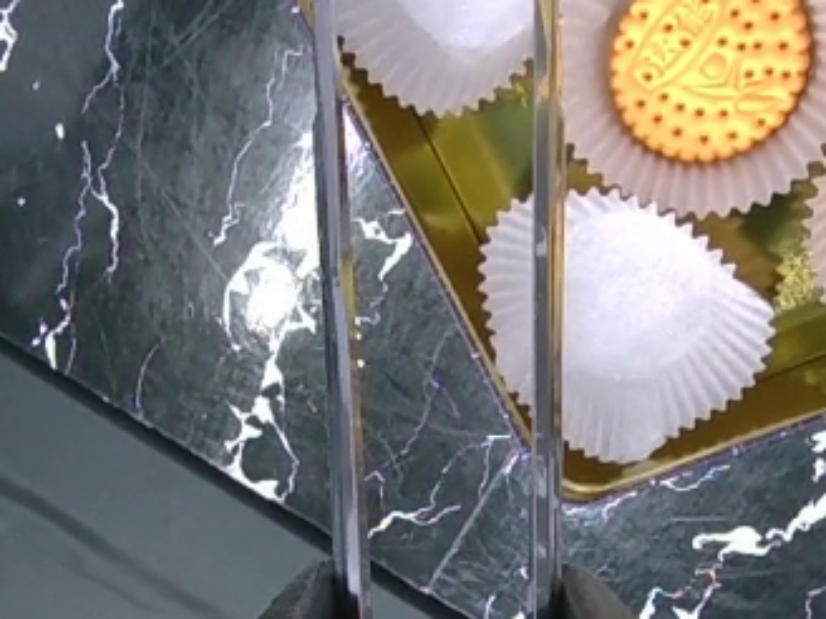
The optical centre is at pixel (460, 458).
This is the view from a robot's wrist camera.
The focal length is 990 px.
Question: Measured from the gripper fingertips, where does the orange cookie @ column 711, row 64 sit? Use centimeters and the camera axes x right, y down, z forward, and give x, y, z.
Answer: (6.4, -11.7, 9.3)

